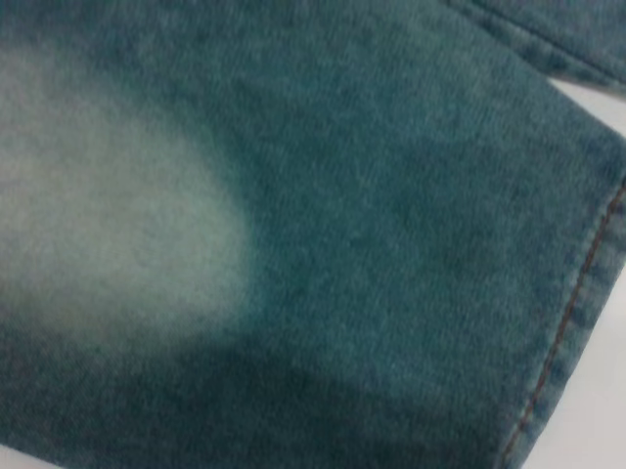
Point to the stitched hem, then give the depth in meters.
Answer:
(577, 313), 0.224 meters

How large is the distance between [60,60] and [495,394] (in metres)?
0.200

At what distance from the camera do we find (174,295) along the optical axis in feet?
0.691

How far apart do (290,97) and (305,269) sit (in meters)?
0.069

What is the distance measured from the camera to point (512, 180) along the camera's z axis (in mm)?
234

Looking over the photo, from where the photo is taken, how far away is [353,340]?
0.214 m

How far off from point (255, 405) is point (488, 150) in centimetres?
13.2

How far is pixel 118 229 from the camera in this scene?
21.3cm

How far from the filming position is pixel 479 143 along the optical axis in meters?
0.236

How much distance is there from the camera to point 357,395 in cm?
21.1

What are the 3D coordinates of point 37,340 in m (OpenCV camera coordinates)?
(-0.095, 0.035, 0.202)

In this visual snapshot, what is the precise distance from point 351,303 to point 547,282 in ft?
0.245

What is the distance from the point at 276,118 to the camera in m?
0.230

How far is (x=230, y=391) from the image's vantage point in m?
0.206

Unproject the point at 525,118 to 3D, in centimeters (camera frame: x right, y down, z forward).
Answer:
(8.2, -4.7, 23.7)
